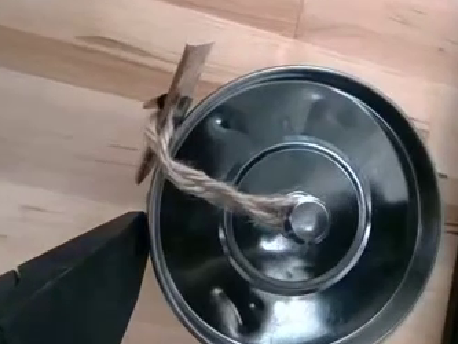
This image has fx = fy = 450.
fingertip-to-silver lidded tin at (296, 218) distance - 1.0cm
